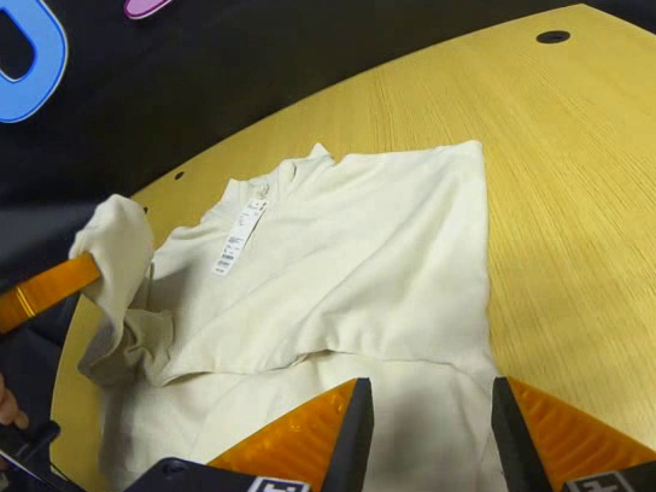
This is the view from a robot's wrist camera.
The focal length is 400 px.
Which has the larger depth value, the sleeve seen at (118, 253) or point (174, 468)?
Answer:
The sleeve seen at (118, 253) is more distant.
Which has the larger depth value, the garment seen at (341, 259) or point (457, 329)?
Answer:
The garment seen at (341, 259) is more distant.
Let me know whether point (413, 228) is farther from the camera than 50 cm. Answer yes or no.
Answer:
no
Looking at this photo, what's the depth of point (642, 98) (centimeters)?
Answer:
About 28.1 cm from the camera.
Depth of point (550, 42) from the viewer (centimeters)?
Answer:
I'd say 43.4 cm.
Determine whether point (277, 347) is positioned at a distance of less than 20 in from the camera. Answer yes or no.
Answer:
yes
